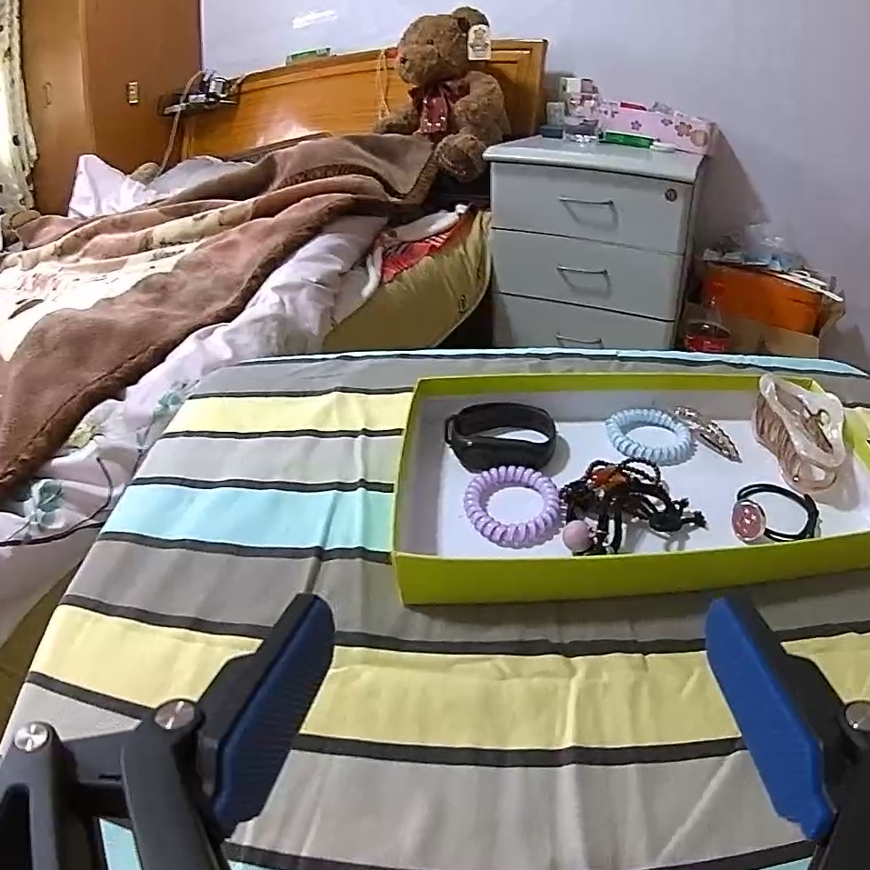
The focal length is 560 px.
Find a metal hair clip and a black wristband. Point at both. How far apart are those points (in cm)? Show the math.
Metal hair clip: at (705, 428), depth ≈ 34.6 cm
Black wristband: at (477, 449), depth ≈ 31.5 cm
Offset across the image ≈ 14.4 cm
Depth offset = 34.6 - 31.5 = 3.1 cm
Distance = √(offset across the image² + depth offset²) = √(14.4² + 3.1²) = 14.7 cm
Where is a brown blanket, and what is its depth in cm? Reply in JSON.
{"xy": [48, 330], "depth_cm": 56.6}
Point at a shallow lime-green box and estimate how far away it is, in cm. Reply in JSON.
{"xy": [442, 560], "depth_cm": 22.8}
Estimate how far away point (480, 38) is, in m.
0.998
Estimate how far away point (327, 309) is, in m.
0.744
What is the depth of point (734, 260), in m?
1.221
